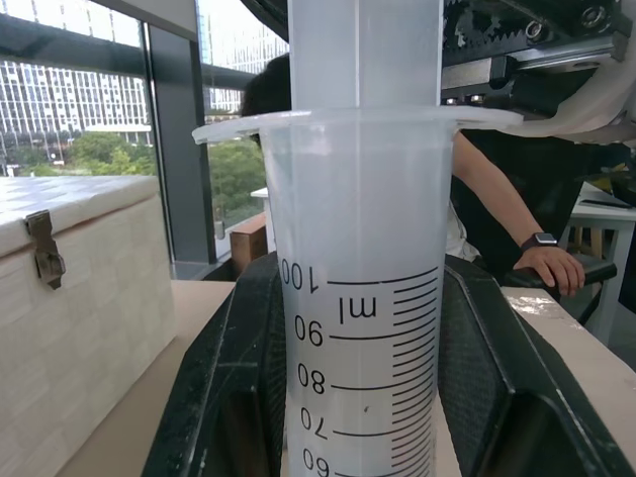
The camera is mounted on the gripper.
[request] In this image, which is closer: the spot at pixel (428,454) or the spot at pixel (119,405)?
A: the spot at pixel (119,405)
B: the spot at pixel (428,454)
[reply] B
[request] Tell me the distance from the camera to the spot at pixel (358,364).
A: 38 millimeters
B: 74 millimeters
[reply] B
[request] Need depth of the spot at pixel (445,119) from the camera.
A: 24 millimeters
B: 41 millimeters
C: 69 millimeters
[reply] C
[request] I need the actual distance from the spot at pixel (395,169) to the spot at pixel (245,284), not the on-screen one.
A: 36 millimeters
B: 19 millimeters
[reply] A
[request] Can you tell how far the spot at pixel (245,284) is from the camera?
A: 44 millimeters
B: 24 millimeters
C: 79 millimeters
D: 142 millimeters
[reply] C
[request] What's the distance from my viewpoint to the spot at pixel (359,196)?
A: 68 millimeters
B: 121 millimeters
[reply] A
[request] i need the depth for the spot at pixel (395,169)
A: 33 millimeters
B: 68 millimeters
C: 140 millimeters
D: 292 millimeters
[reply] B
